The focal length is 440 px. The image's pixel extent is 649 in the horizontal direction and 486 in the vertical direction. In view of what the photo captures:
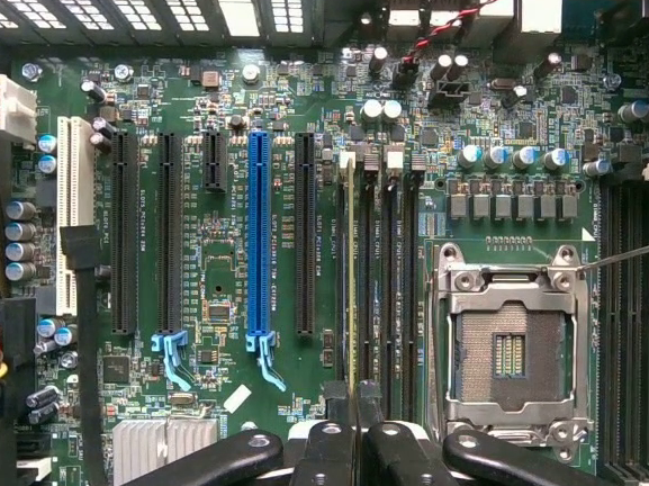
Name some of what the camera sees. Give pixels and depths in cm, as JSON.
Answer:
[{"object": "ram", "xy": [351, 266], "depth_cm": 19.9}, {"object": "empty CPU socket", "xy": [508, 350], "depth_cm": 20.3}]

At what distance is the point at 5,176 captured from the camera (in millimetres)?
200

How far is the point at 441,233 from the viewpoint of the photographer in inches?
8.12

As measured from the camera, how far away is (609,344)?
20.1cm

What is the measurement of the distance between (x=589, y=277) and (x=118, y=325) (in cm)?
21.8

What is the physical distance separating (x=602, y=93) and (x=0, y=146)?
27.9cm

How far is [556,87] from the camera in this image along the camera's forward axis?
21.0cm

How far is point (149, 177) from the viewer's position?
20.5 centimetres

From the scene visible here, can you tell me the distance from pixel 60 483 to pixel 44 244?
0.110m

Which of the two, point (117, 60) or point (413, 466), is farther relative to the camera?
point (117, 60)

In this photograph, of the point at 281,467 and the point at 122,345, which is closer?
the point at 281,467

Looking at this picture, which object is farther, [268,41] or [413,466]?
[268,41]

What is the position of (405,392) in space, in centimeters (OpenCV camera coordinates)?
(3.7, 6.8, 20.1)

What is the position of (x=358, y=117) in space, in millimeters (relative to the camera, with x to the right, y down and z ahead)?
(16, -58, 208)

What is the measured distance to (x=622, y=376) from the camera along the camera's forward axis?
204 mm

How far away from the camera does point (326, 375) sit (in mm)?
203

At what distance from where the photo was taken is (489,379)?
0.201 m

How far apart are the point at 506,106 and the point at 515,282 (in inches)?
3.27
